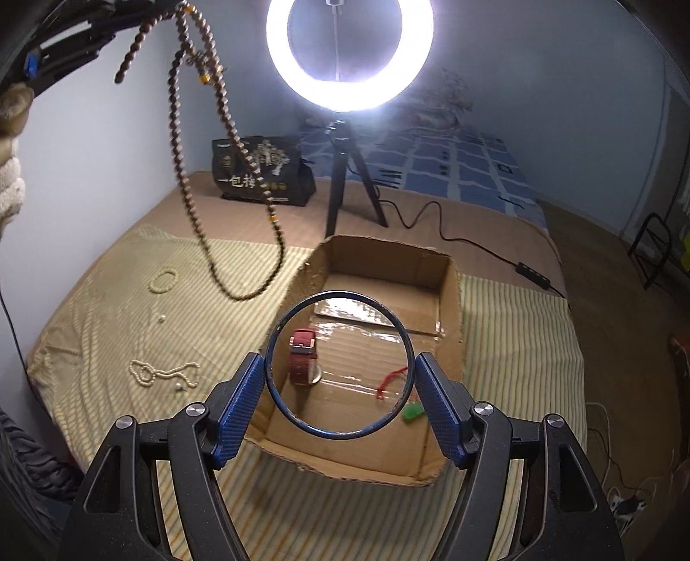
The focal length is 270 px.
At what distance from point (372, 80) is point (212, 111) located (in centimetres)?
68.3

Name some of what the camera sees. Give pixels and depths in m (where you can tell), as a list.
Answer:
- loose pearl (161, 319): 0.331 m
- red watch (301, 358): 0.228 m
- black bag (267, 171): 0.491 m
- small bead bracelet (163, 281)
- dark blue bangle (276, 390)
- red string (379, 393)

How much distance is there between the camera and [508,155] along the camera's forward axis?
34.94 inches

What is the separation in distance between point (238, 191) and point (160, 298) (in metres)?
0.30

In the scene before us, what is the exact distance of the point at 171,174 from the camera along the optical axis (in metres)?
0.62

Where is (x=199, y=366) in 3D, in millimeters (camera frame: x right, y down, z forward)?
(-170, 97, 281)

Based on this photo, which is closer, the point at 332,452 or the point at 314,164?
the point at 332,452

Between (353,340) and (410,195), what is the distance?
385 millimetres

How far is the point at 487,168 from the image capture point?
742 millimetres

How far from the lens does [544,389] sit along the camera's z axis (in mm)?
232

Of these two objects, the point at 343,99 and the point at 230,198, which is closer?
the point at 343,99

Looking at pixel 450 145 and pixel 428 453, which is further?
pixel 450 145

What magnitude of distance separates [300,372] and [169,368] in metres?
0.19

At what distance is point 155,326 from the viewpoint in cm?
32.3

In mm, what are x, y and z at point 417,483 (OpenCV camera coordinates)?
(55, 139, 145)

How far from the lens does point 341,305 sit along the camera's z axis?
33.2cm

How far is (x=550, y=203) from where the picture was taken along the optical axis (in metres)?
1.25

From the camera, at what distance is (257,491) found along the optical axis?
0.615ft
